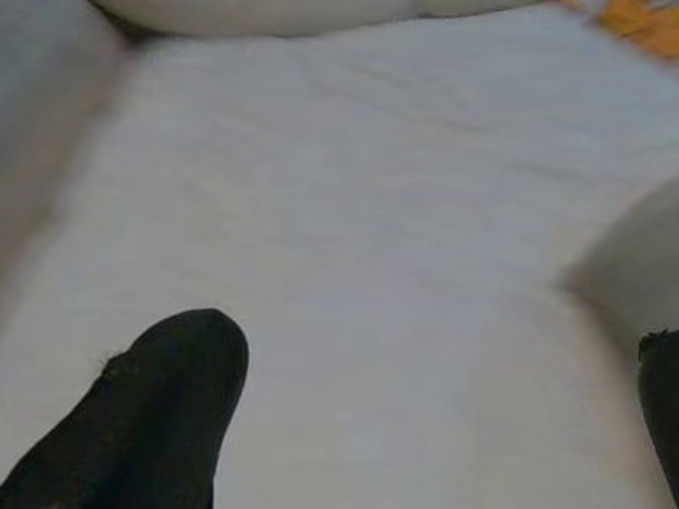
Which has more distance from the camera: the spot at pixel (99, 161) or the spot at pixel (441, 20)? the spot at pixel (441, 20)
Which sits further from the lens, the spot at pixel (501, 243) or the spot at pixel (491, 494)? the spot at pixel (501, 243)
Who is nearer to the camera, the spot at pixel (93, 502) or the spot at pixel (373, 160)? the spot at pixel (93, 502)
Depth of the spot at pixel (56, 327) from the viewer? about 436 millimetres
